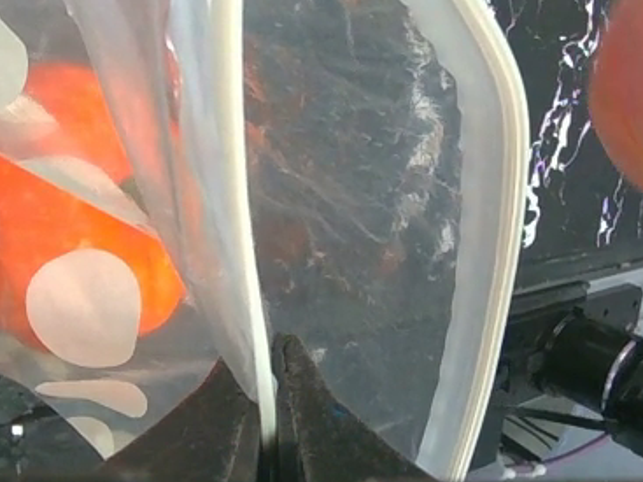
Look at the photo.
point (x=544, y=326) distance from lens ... 55 centimetres
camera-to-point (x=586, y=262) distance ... 58 centimetres
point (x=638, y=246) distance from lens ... 62 centimetres
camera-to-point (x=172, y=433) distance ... 9 centimetres
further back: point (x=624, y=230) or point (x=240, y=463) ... point (x=624, y=230)
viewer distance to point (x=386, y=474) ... 8 centimetres
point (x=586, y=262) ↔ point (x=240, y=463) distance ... 53 centimetres
